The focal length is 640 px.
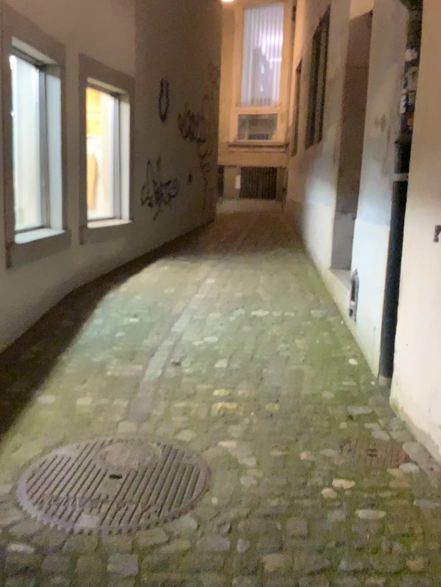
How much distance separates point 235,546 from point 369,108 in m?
2.67

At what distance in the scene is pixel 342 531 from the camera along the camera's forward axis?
2.07 metres

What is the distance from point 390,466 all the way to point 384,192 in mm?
1463

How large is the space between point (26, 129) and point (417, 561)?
3.72 m

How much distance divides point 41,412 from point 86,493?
750mm

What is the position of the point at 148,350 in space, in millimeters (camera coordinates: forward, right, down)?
(3784, -427, 337)

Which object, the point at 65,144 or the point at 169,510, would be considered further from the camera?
the point at 65,144

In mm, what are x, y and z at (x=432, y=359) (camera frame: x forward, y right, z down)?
(2615, 865, 268)

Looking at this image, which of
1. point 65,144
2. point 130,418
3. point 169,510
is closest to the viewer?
point 169,510

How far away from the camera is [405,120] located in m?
2.90

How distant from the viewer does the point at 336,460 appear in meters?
2.55

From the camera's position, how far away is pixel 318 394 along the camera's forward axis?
10.5 feet

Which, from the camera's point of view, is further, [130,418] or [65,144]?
[65,144]

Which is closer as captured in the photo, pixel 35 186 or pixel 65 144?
pixel 35 186

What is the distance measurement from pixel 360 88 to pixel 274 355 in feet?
5.94

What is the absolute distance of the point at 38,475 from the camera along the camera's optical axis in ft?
7.86

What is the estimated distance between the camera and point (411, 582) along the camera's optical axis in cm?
185

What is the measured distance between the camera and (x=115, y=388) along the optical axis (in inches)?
127

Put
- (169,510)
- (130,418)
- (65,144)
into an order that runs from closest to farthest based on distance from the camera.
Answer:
(169,510) < (130,418) < (65,144)

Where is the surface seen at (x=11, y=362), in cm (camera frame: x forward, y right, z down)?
(350, -115, 38)

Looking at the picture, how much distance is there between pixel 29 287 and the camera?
4.06m

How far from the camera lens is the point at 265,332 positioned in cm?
411

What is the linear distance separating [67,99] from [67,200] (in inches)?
30.0
